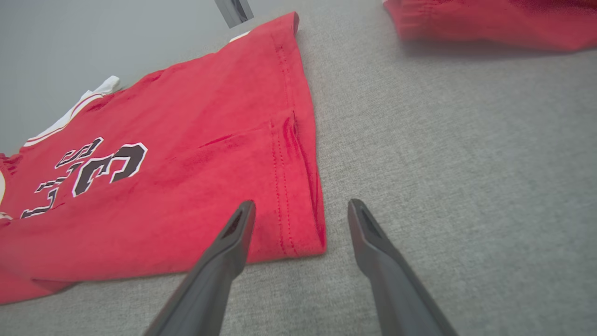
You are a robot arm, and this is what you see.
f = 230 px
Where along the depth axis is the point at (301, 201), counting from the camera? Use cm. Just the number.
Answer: 11.3
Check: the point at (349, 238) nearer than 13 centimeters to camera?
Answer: yes
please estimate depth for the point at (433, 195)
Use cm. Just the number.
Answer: 10.6
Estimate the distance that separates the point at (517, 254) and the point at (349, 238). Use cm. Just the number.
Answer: 6.4
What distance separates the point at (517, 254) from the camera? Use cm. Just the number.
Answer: 8.5
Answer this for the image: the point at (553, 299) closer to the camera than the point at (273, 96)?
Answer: yes
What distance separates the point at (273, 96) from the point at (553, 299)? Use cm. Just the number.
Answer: 17.1
